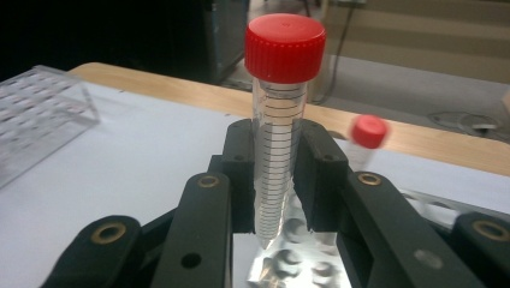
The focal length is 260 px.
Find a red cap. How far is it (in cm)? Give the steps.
Position in the image: (285, 36)
Edge pixels: (246, 45), (322, 52)
Apparent span = √((322 - 246)² + (52 - 45)²) = 76 px
True span ≈ 1.7 cm
Depth = focal length × true span / apparent span = 260 × 1.7 / 76 = 5.8 cm
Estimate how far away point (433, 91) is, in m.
1.75
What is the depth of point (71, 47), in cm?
116.2
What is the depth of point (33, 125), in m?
0.32
